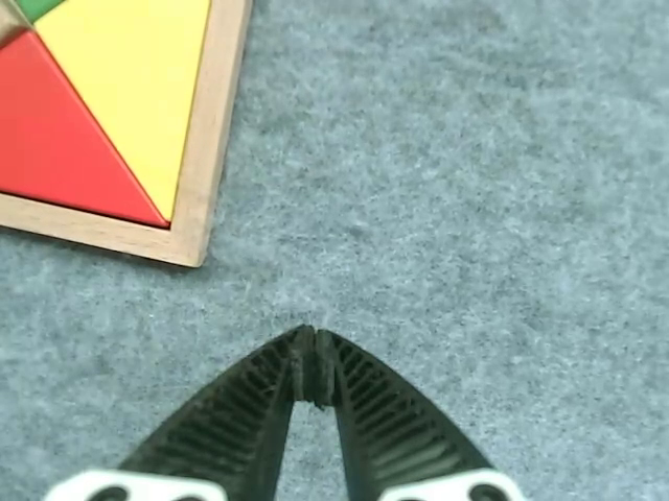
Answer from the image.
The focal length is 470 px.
- How far is pixel x=160, y=130 from where the picture was taken? [millimeters] Answer in JSON.
- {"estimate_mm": 145}
- Estimate the distance between the camera and pixel x=336, y=51. [millimeters] Answer in JSON.
- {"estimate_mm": 150}
- Depth to pixel x=427, y=317, please. [millimeters] Answer in JSON.
- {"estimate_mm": 164}
- Estimate the distance between the camera and pixel x=225, y=342. [millimeters] Answer in JSON.
- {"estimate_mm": 163}
- Tell me the distance from the viewpoint to pixel x=451, y=467. [millimeters] Answer in JSON.
- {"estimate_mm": 81}
- In this image, which is closer: pixel x=143, y=27 or pixel x=5, y=335? Answer in JSON.
- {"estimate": "pixel x=143, y=27"}
